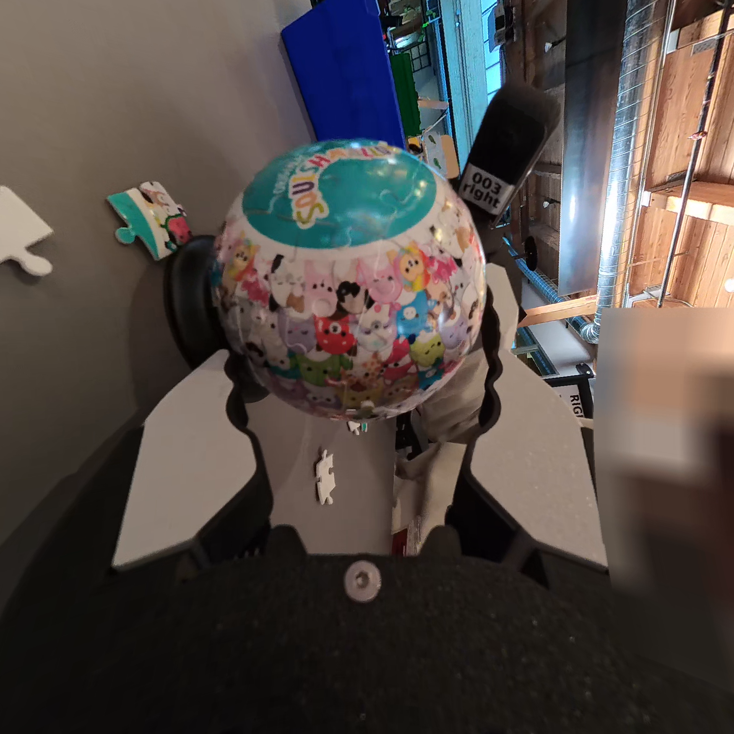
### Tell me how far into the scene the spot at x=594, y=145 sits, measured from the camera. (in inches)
approximately 132.7 in

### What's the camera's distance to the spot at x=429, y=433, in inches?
approximately 19.7 in

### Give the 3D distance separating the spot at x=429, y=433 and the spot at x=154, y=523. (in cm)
approximately 47.0 cm

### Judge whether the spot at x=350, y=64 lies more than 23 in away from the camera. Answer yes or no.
no

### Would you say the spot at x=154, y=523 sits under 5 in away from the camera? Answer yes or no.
yes

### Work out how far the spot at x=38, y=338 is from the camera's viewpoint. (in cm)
approximately 8.7 cm

